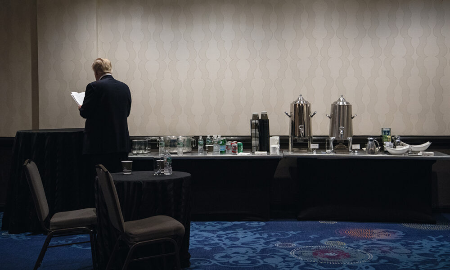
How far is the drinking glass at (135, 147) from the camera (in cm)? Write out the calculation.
Edges: (135, 139), (135, 154)
Physical span ~ 16.3 cm
Apparent span = 154 - 139 = 15 px
Focal length ~ 460 px
Depth = focal length * physical span / apparent span = 460 * 16.3 / 15 = 499.9 cm
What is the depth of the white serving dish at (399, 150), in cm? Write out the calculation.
Edges: (385, 149), (409, 148)
Physical span ~ 25.2 cm
Apparent span = sqrt((409 - 385)**2 + (149 - 148)**2) = 24 px
Depth = focal length * physical span / apparent span = 460 * 25.2 / 24 = 483.0 cm
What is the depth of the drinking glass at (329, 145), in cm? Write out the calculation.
Edges: (329, 137), (329, 153)
Physical span ~ 17.0 cm
Apparent span = 153 - 137 = 16 px
Depth = focal length * physical span / apparent span = 460 * 17.0 / 16 = 488.8 cm
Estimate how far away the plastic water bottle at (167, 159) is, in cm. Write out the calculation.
Edges: (167, 147), (168, 175)
Physical span ~ 20.6 cm
Apparent span = sqrt((168 - 167)**2 + (175 - 147)**2) = 28 px
Depth = focal length * physical span / apparent span = 460 * 20.6 / 28 = 338.4 cm
